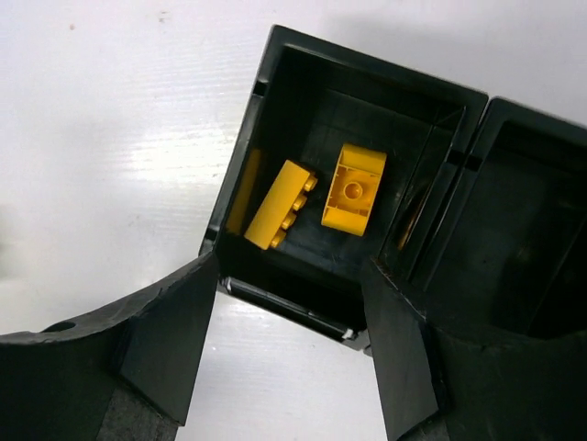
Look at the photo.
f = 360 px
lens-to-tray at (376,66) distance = 18.7 cm
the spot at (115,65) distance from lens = 29.1 cm
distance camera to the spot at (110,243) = 31.5 cm
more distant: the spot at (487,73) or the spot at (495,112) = The spot at (487,73)
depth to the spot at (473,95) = 18.0 cm
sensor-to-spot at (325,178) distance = 27.5 cm
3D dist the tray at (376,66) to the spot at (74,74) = 25.7 cm
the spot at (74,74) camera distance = 29.8 cm
